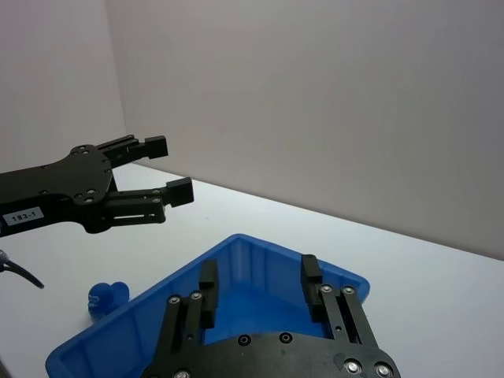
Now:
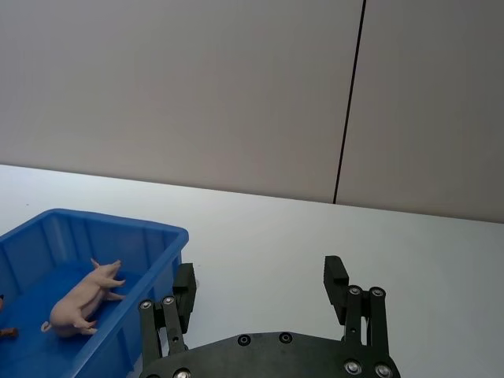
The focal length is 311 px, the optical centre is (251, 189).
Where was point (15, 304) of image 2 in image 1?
hidden
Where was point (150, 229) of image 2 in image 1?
[328, 272]
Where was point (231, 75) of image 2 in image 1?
[416, 110]
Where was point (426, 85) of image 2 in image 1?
out of view
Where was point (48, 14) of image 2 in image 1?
[242, 57]
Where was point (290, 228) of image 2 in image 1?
[478, 292]
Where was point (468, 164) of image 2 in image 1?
out of view
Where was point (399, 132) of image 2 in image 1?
out of view
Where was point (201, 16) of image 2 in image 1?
[388, 49]
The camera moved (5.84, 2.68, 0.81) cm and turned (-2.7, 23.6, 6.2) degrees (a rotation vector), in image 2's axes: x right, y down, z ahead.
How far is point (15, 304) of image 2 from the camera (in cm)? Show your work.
Match in image 1: hidden, so can't triangulate
Depth by eye ~ 31.5 cm
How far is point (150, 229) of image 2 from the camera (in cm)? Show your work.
Match in image 1: (328, 272)
Lens distortion: small
With the camera's turn undone = (328, 272) rotated by (2.7, -23.6, -6.2) degrees = (205, 253)
Disparity in x = 205 - 150 = 55 px
Pixels from centre = 205 - 251 = -46 px
Depth = (focal length * move right - pixels from centre * move ahead) / disparity = (311 * 5.84 - (-46) * 0.81) / 55 = (1816.24 - (-37.26)) / 55 = 1853.5 / 55 = 33.7 cm
